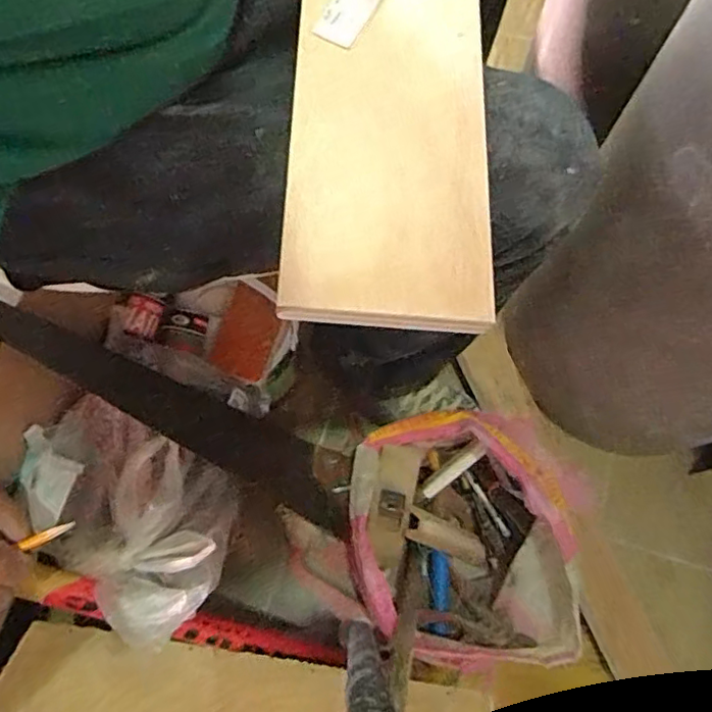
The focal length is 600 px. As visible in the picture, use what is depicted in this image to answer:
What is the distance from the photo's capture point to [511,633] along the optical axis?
699mm

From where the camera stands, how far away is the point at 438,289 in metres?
0.331

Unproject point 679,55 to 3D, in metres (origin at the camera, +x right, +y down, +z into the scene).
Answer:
(0.229, -0.212, 0.423)

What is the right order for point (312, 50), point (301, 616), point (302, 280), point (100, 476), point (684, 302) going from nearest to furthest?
point (302, 280) → point (312, 50) → point (684, 302) → point (100, 476) → point (301, 616)

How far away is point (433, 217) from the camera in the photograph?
34.6cm

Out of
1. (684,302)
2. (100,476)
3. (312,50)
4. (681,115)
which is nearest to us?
(312,50)

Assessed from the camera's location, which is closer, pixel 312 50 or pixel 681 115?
pixel 312 50

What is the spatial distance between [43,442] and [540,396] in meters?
0.638

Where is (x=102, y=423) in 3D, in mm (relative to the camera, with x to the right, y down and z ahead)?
(-242, 65, 572)

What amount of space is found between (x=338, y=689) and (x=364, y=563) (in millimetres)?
121

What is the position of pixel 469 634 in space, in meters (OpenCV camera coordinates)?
(0.135, 0.331, 0.709)

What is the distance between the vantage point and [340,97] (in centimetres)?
36.6

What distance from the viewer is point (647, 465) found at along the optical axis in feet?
2.900

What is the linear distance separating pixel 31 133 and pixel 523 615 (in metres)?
0.670

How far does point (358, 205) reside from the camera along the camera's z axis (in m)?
0.343

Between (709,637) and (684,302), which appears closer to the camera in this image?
(684,302)

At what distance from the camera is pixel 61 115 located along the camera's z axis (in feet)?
1.083

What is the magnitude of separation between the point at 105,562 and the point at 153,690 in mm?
146

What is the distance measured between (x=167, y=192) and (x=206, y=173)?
2.7cm

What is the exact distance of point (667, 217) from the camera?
0.461 m

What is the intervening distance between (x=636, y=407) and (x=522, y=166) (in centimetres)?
39.9

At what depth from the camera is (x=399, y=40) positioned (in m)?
0.387

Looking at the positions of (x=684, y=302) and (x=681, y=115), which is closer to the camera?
(x=681, y=115)
